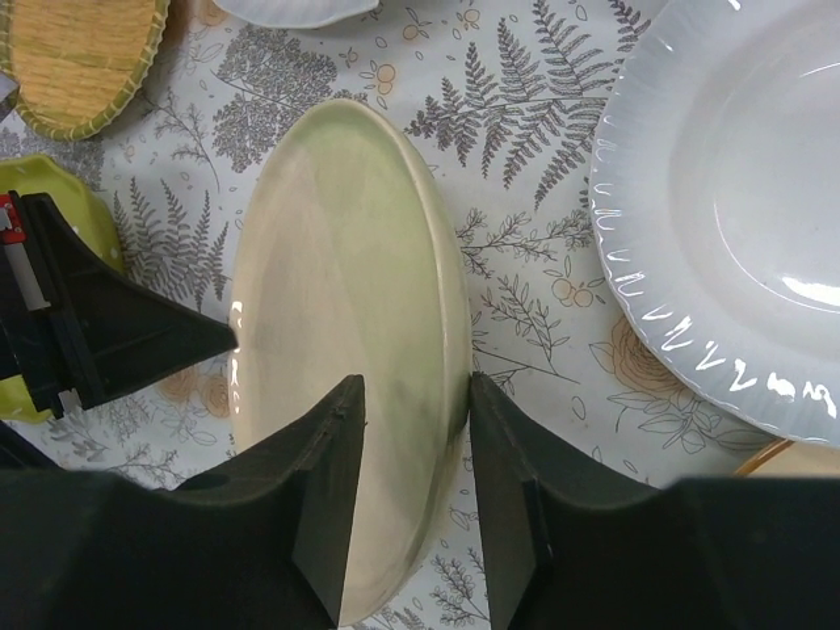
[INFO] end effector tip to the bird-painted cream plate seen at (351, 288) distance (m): 0.085
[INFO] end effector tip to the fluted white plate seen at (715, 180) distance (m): 0.147
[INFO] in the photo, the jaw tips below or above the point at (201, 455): above
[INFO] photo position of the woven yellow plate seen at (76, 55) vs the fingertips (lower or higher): higher
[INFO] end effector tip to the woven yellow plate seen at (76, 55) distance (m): 0.394
